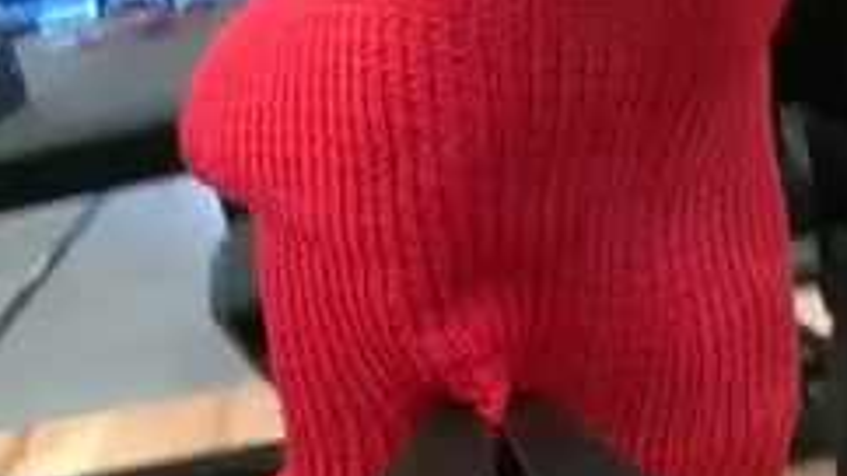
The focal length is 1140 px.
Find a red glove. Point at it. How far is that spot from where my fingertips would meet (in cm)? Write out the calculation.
Where the fingertips would meet: at (475, 436), depth ~ 11.0 cm
Red glove: at (481, 117), depth ~ 9.8 cm
Forward = object depth - fingertip depth = 9.8 - 11.0 = -1.2 cm
Right of the fingertips ~ -0.1 cm
Down from the fingertips ~ -2.9 cm
Total distance = sqrt(forward**2 + right**2 + down**2) = sqrt((-1.2)**2 + (-0.1)**2 + (-2.9)**2) = 3.1 cm
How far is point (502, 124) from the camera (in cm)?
9.8
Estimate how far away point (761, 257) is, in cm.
11.1
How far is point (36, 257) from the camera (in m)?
3.818
